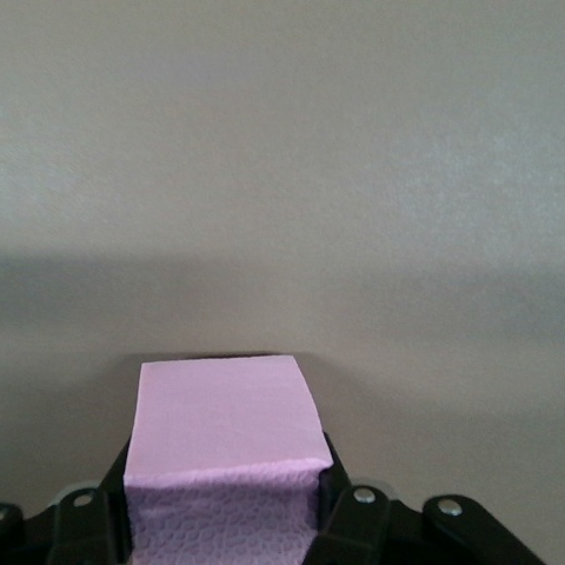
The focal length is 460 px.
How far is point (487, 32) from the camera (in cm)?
17.7
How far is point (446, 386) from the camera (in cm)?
19.4
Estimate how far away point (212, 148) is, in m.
0.18
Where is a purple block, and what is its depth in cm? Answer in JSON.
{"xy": [228, 453], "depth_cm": 12.2}
